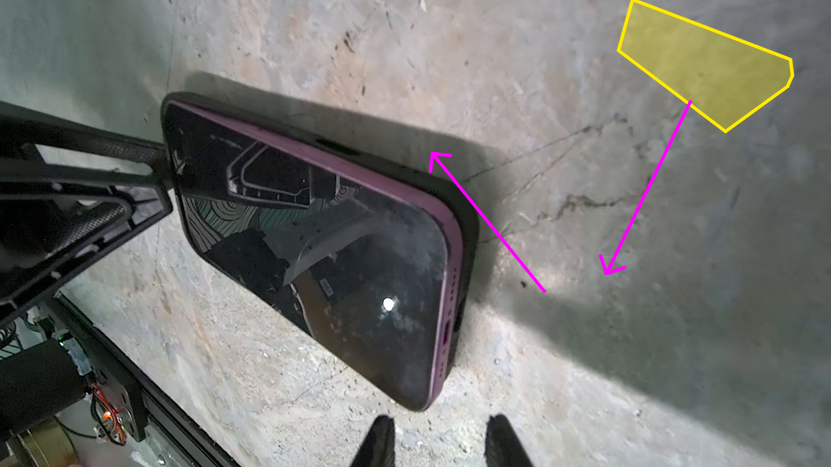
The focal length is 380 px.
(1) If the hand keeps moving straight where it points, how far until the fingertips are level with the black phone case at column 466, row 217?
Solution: 1.3 inches.
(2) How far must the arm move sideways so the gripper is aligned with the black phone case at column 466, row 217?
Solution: Right: 0.4 inches.
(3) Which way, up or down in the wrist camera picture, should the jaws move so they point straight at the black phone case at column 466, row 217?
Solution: Up.
